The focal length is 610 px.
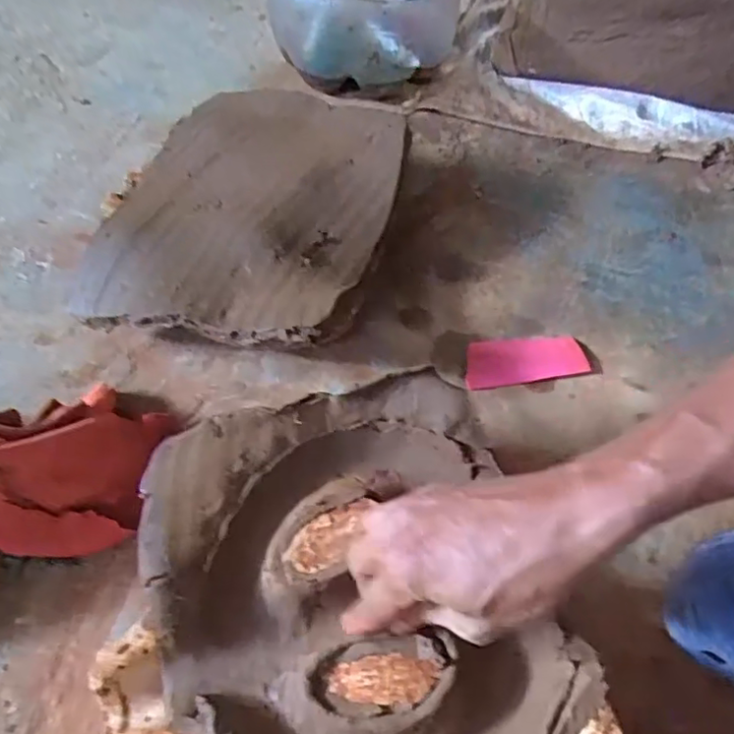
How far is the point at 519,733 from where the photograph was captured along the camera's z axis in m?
0.341

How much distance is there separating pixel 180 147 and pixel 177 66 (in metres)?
0.272

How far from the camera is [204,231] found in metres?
0.559

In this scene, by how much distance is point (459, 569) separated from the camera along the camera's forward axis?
297 mm

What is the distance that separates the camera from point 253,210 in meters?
0.565

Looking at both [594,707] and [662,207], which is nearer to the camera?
[594,707]

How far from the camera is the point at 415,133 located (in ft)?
2.477

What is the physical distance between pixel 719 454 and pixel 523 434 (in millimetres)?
234

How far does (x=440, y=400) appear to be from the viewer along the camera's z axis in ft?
1.441

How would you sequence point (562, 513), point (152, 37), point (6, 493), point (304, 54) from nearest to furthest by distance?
point (562, 513) → point (6, 493) → point (304, 54) → point (152, 37)

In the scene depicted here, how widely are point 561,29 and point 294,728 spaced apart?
2.582 ft

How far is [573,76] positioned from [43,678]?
847 millimetres

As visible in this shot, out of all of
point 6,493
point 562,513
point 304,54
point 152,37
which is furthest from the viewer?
point 152,37

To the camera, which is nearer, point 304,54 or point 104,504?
point 104,504

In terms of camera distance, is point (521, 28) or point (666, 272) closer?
point (666, 272)

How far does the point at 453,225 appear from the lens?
2.203 ft

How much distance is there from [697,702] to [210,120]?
650 mm

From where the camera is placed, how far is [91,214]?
2.148 feet

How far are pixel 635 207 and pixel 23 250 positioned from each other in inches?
25.61

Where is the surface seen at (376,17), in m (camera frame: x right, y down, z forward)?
(0.011, -0.412, 0.723)

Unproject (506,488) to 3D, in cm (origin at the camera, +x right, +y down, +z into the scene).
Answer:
(7.2, 6.3, 31.8)

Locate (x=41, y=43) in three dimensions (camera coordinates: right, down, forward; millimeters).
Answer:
(-464, -461, 876)

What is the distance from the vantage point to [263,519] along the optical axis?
1.360 feet
